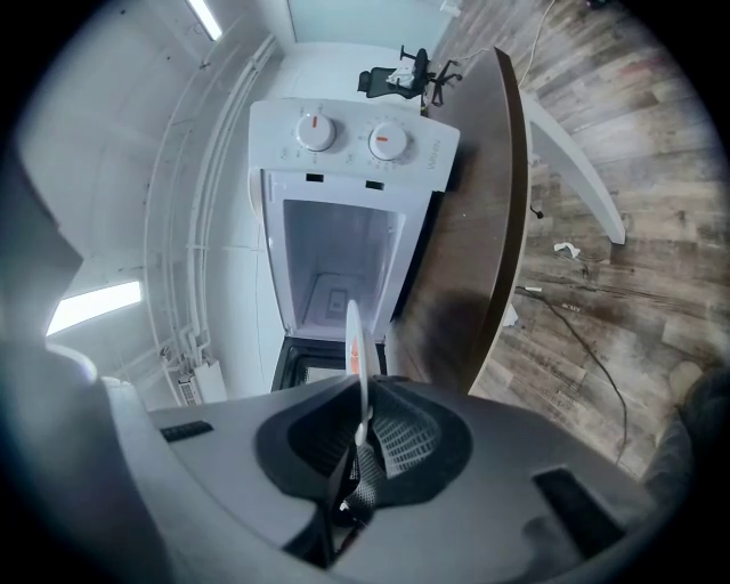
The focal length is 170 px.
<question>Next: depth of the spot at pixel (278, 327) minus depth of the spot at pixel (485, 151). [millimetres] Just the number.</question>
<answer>2236</answer>
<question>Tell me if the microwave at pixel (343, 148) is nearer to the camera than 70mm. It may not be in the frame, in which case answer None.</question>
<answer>No</answer>
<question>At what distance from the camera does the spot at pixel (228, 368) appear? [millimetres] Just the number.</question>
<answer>2390</answer>
